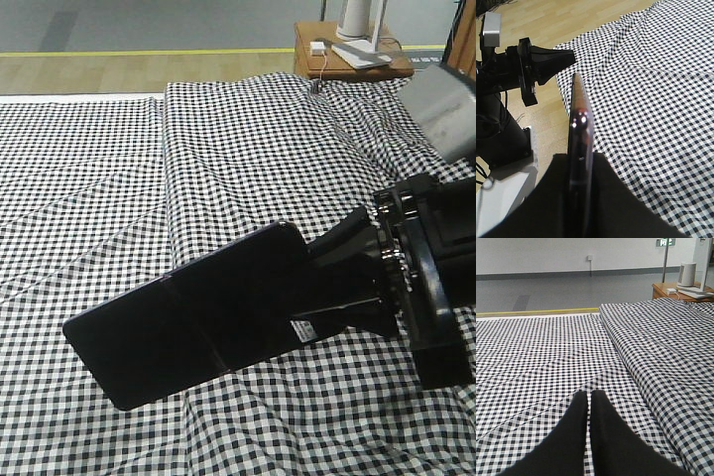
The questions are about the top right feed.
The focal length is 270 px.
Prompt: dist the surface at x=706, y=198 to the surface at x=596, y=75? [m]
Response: 0.634 meters

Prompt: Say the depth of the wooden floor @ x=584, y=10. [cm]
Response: 262.4 centimeters

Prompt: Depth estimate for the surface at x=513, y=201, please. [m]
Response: 0.480 meters

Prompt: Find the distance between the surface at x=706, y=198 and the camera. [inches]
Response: 26.3 inches

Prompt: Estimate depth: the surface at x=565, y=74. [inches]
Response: 46.9 inches

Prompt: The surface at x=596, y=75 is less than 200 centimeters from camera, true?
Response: yes

